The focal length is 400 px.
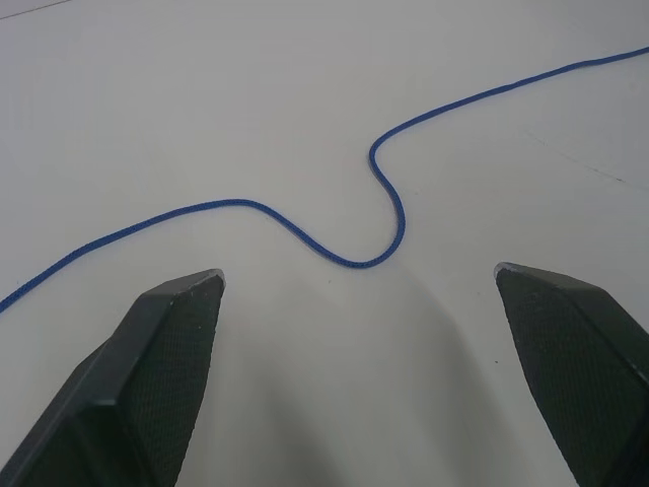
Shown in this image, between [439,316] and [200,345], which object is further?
[439,316]

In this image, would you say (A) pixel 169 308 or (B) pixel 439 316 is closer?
(A) pixel 169 308

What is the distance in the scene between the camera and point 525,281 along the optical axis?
8.7 centimetres

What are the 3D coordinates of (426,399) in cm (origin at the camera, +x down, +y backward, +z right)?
(4.5, -11.4, 2.9)

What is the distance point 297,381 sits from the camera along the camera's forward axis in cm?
11.7

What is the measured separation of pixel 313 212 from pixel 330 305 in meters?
0.040

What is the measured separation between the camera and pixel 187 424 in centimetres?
7.4

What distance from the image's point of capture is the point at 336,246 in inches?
5.70

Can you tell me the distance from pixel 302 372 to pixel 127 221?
0.090m

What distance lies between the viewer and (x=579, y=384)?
68mm

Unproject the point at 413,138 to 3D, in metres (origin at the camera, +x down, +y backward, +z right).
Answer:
(-0.046, -0.178, 0.039)

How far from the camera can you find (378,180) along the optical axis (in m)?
0.163

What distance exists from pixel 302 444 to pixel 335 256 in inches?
2.42

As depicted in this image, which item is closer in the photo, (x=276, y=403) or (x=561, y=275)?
(x=561, y=275)

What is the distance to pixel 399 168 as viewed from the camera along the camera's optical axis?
16.7 centimetres

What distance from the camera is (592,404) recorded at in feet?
0.212

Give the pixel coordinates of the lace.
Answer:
(358,264)

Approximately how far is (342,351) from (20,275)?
117mm
